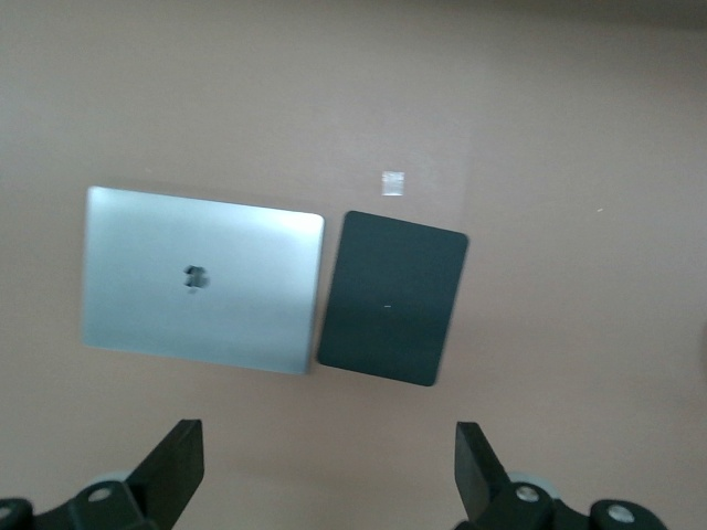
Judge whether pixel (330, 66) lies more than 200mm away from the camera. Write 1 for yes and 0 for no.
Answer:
1
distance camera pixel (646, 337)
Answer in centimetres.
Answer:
Around 55.5cm.
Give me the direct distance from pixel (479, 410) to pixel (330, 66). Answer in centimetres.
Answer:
Close to 48.4cm.
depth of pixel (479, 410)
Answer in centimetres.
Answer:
Maybe 57.0cm.
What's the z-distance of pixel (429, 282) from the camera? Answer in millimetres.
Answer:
Roughly 553mm from the viewpoint.
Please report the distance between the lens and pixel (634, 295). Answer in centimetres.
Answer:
The depth is 54.9cm.
